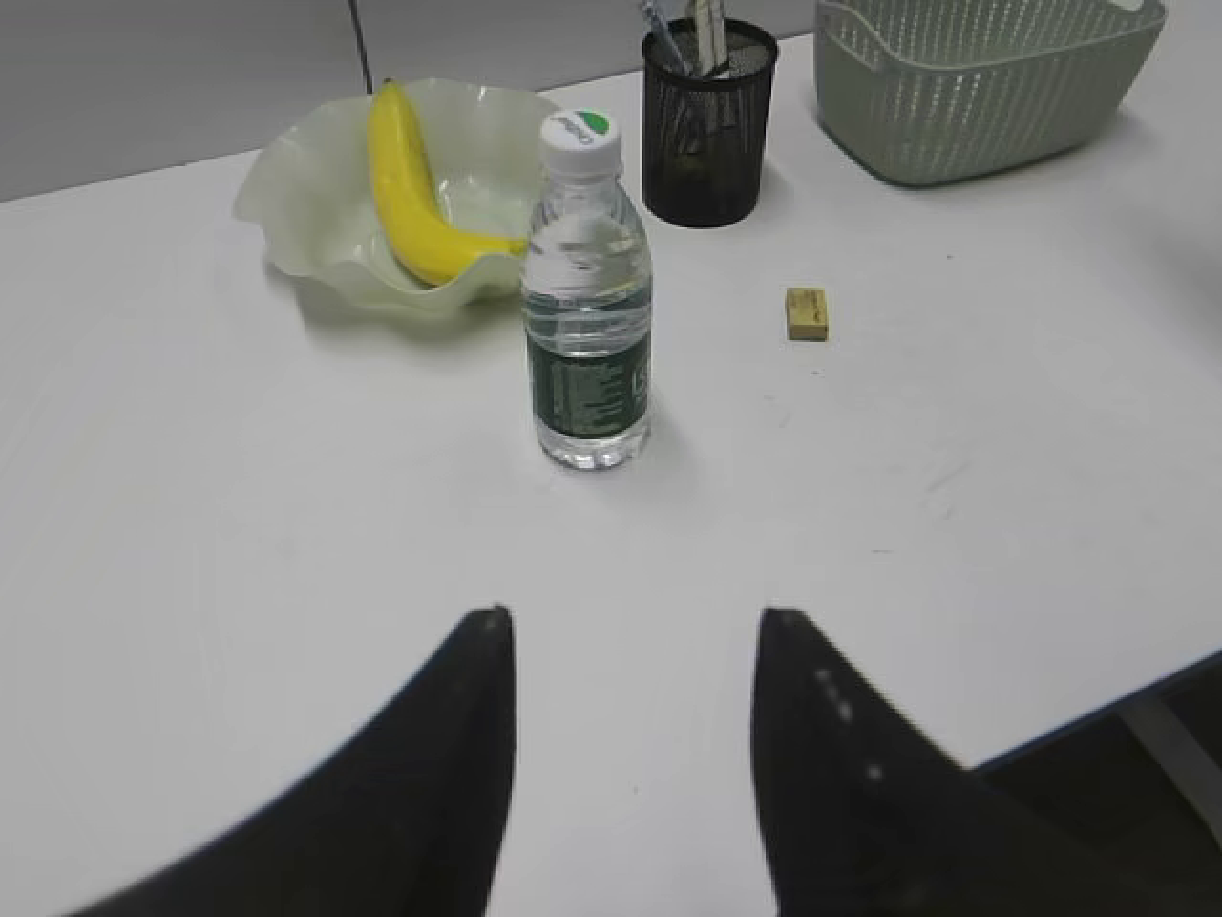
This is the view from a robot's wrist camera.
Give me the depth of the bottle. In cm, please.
38.1
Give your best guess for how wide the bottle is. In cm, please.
5.4
